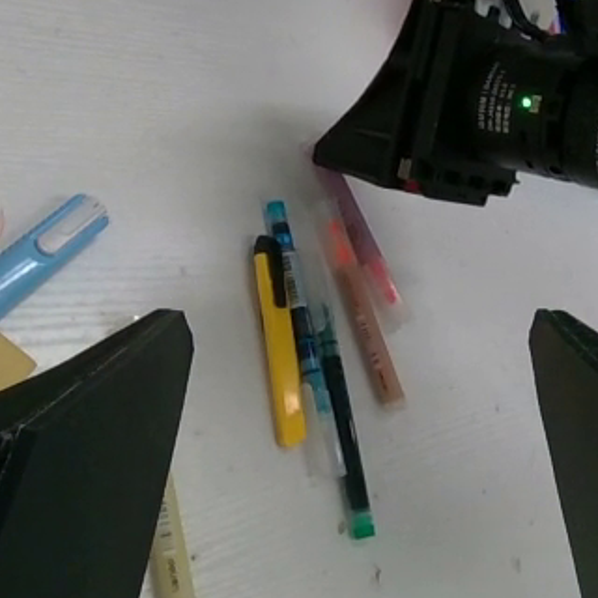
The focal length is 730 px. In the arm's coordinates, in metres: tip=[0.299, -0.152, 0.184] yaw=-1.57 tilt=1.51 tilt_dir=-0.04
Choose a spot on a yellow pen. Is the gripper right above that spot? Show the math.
Yellow pen: pixel (266, 253)
Going straight down, the gripper lands at: (94, 510)
Error right in the picture ≈ 0.051 m
Error up in the picture ≈ 0.127 m
Picture right, in the arm's axes = (cos(yaw), sin(yaw)) = (cos(-1.57), sin(-1.57)) = (0.001, -1.000)
Picture up, in the arm's axes = (-sin(yaw), cos(yaw)) = (1.000, 0.001)
Move = error right × picture right + error up × picture up = 0.051 × (0.001, -1.000) + 0.127 × (1.000, 0.001) = (0.127, -0.051) m
New position = tip + move = (0.299, -0.152) + (0.127, -0.051) = (0.426, -0.203) m
Distance to move = √(0.127² + (-0.051)²) = 0.137 m
Lined up (within 0.02 m)? 0.137 ≥ 0.02, so no
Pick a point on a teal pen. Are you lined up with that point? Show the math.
Teal pen: pixel (275, 210)
Going straight down, the gripper lands at: (94, 510)
Error right in the picture ≈ 0.055 m
Error up in the picture ≈ 0.156 m
Picture right, in the arm's axes = (cos(yaw), sin(yaw)) = (cos(-1.57), sin(-1.57)) = (0.001, -1.000)
Picture up, in the arm's axes = (-sin(yaw), cos(yaw)) = (1.000, 0.001)
Move = error right × picture right + error up × picture up = 0.055 × (0.001, -1.000) + 0.156 × (1.000, 0.001) = (0.156, -0.055) m
New position = tip + move = (0.299, -0.152) + (0.156, -0.055) = (0.455, -0.207) m
Distance to move = √(0.156² + (-0.055)²) = 0.165 m
Lined up (within 0.02 m)? 0.165 ≥ 0.02, so no
